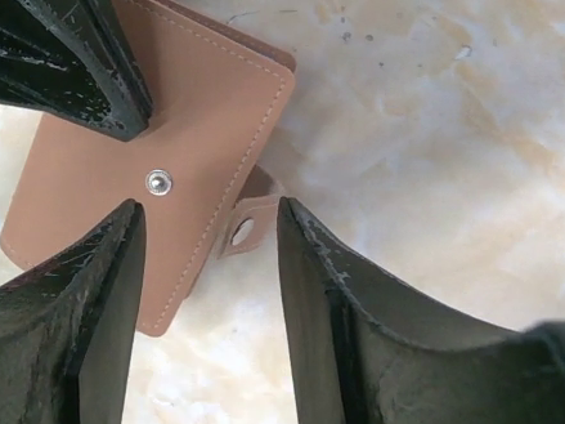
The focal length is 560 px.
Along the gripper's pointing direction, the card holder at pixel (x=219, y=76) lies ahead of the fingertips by 4.4 cm.
